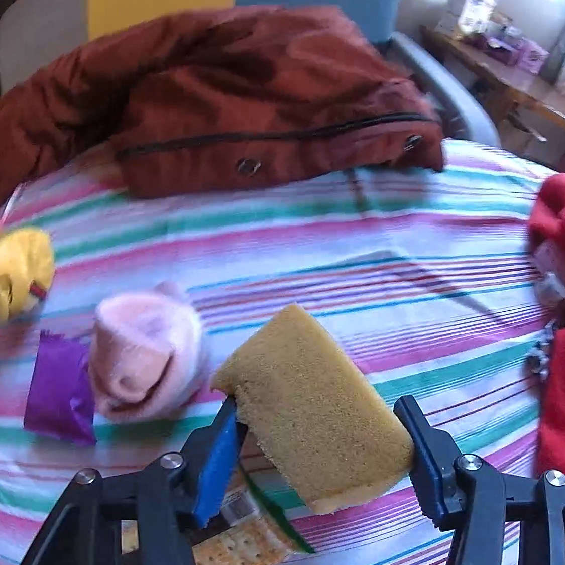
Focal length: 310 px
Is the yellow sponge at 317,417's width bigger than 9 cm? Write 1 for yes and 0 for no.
0
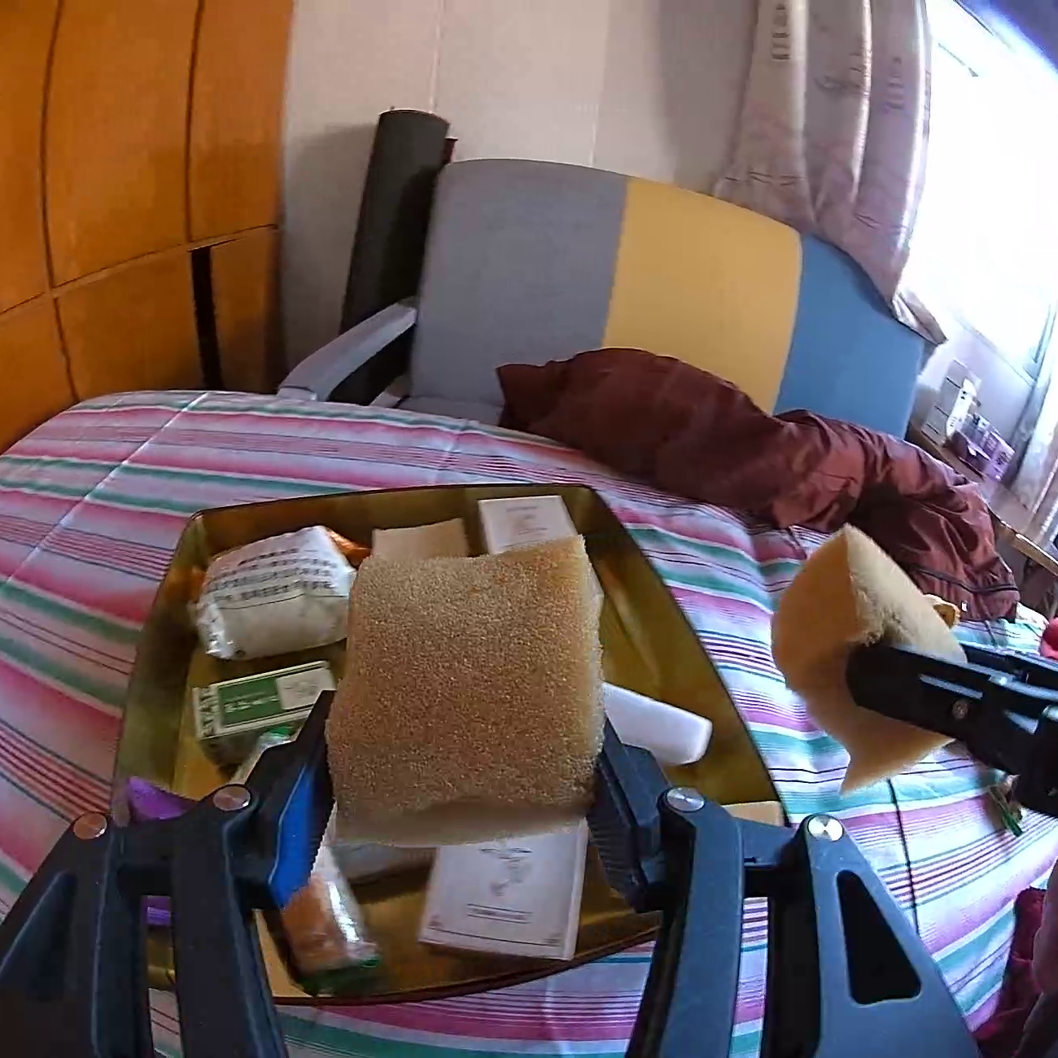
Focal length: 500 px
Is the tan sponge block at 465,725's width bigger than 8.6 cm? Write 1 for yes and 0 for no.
0
